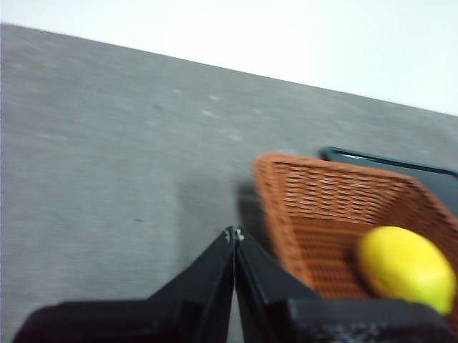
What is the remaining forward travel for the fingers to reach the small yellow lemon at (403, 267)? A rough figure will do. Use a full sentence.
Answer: Ignoring sideways offset, the small yellow lemon at (403, 267) is ahead of the fingertips along the tool axis by 84 mm.
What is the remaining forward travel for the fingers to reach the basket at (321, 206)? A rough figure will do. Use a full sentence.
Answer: Ignoring sideways offset, the basket at (321, 206) is ahead of the fingertips along the tool axis by 191 mm.
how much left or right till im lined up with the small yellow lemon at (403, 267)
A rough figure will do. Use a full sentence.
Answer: Centering the tool tip on the small yellow lemon at (403, 267) calls for a sideways translation of 124 mm right.
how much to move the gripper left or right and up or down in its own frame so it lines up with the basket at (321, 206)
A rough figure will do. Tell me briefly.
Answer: Go 91 mm right and 81 mm down.
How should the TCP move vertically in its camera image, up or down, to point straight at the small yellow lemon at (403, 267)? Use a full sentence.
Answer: In the wrist camera frame, the gripper points at the small yellow lemon at (403, 267) by going down.
